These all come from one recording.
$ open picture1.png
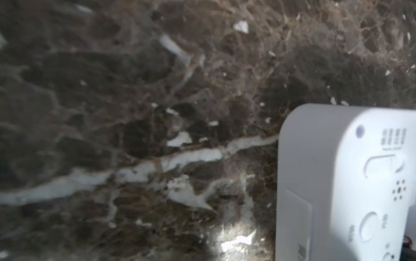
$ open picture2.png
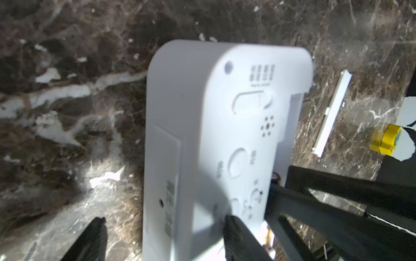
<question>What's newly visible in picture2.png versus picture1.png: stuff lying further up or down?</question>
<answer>Down.</answer>
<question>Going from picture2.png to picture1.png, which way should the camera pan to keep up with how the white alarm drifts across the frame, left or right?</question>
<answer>Right.</answer>
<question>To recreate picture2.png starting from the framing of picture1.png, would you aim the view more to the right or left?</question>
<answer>Right.</answer>
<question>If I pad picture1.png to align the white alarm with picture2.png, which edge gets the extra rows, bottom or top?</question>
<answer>Bottom.</answer>
